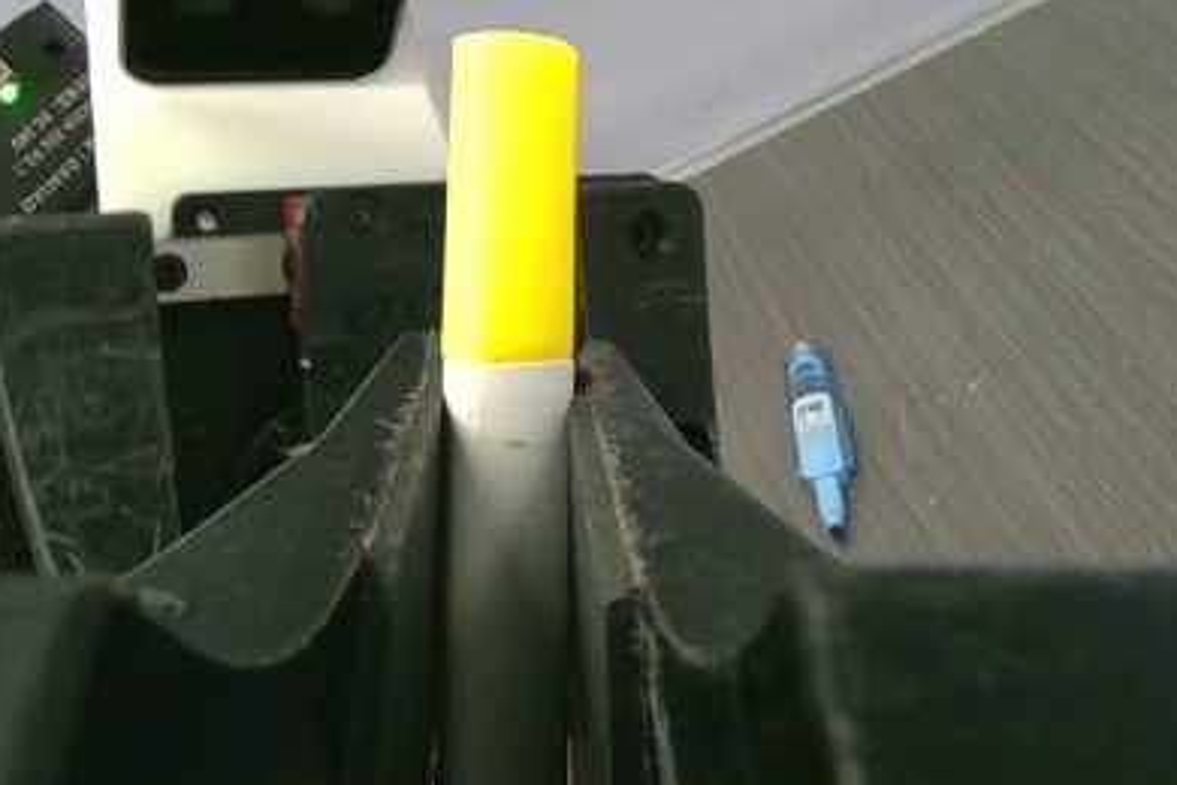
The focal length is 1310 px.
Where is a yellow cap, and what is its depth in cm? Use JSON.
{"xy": [511, 128], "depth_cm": 12.1}
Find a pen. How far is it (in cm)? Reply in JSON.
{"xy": [822, 439], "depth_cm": 59.9}
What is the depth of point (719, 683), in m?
0.043
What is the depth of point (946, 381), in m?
0.610
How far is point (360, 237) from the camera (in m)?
0.194
